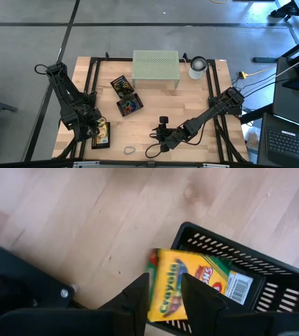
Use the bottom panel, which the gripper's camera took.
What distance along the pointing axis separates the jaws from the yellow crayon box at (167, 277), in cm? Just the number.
4.6
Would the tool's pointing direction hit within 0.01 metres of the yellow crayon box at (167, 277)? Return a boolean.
False
